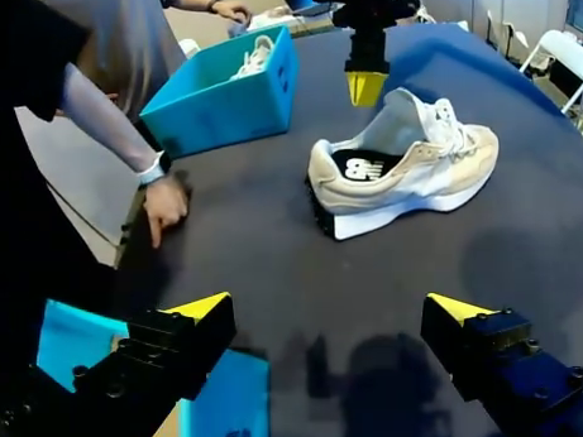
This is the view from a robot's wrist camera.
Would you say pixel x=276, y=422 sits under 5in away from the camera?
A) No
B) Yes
A)
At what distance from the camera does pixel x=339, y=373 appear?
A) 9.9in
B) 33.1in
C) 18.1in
A)
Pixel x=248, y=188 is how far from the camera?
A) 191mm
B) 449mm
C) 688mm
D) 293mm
B)
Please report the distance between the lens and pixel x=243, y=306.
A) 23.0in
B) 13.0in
B)
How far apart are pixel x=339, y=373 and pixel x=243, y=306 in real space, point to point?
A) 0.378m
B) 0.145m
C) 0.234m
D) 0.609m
B)
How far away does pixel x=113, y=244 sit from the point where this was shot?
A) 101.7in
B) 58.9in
B)
